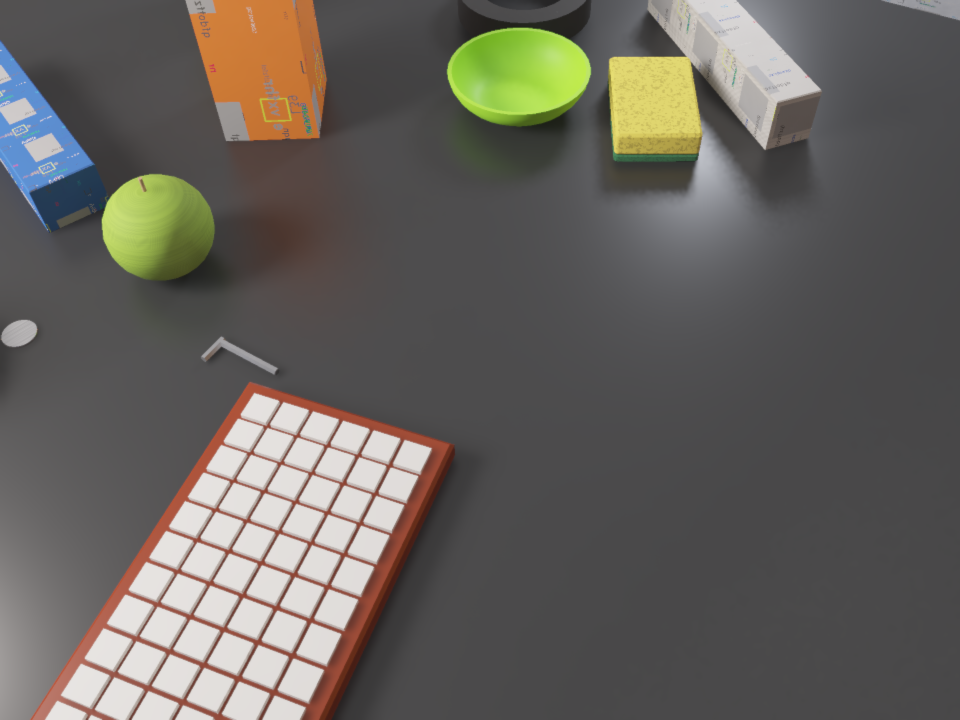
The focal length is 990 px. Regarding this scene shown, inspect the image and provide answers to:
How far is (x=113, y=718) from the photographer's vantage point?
1.521 feet

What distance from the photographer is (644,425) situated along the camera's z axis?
1.883 ft

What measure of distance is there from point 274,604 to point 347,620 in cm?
3.9

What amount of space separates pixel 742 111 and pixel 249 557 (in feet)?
1.561

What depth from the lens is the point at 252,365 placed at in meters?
0.609

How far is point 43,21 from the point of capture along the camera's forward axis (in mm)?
847

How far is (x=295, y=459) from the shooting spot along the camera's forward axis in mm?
546

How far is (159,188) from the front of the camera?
2.028 feet

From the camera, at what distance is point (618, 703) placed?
0.475 m

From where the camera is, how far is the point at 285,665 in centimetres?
47.7

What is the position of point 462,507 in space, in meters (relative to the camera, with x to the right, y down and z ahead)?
(-0.010, 0.081, 0.544)

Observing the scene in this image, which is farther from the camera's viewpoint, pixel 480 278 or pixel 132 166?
pixel 132 166

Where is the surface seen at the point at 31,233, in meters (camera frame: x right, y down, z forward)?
(-0.309, -0.087, 0.686)

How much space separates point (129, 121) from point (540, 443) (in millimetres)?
425

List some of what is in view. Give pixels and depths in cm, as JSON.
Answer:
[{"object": "coin", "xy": [19, 334], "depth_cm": 62.7}, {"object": "bowl", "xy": [518, 76], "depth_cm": 77.4}]

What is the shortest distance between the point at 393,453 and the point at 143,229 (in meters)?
0.214

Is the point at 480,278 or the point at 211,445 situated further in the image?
the point at 480,278
